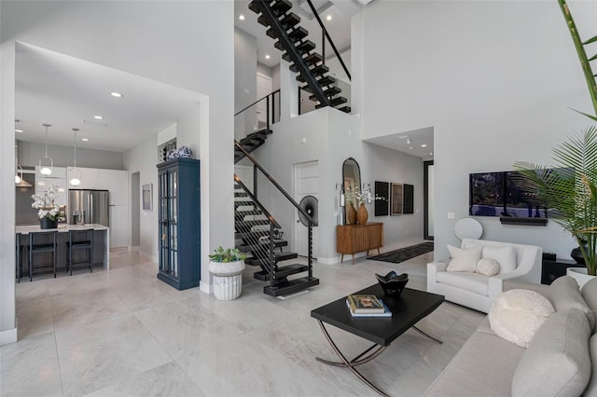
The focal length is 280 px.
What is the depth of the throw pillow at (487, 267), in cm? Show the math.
Edge pixels: (475, 267), (500, 267)
Real size ≈ 31.5 cm
Size in the image = 500 − 475 = 25 px
Depth = focal length × real size / size in the image = 280 × 31.5 / 25 = 352.8 cm
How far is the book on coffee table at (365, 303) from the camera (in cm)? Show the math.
Edge pixels: (347, 304), (383, 304)
Real size ≈ 29.3 cm
Size in the image = 383 − 347 = 36 px
Depth = focal length × real size / size in the image = 280 × 29.3 / 36 = 227.9 cm
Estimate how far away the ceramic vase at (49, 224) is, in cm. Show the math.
Edge pixels: (39, 222), (58, 222)
Real size ≈ 34.4 cm
Size in the image = 58 − 39 = 19 px
Depth = focal length × real size / size in the image = 280 × 34.4 / 19 = 506.9 cm
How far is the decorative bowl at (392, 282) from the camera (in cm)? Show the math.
Edge pixels: (376, 277), (408, 277)
Real size ≈ 30.3 cm
Size in the image = 408 − 376 = 32 px
Depth = focal length × real size / size in the image = 280 × 30.3 / 32 = 265.1 cm
